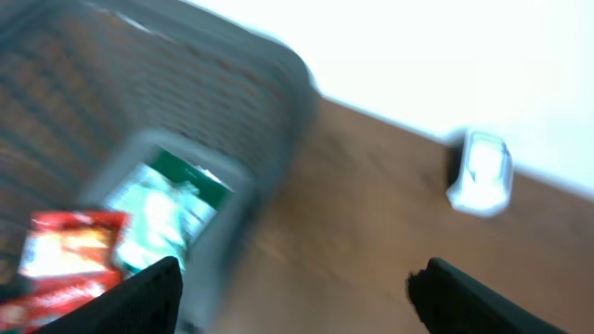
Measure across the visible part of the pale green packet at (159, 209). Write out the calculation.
Real size: about 17.9 cm
Edges: (124, 268), (188, 163)
Size in the image = sqrt((188 - 124)^2 + (268 - 163)^2) = 123 px
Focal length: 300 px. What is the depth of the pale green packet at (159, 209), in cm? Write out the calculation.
Distance from the camera = focal length * real size / size in the image = 300 * 17.9 / 123 = 43.7 cm
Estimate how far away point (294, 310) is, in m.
0.46
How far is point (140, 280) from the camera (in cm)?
7.7
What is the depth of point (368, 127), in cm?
62.9
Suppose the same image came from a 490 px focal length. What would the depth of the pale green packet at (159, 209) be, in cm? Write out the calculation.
Distance from the camera = focal length * real size / size in the image = 490 * 17.9 / 123 = 71.3 cm
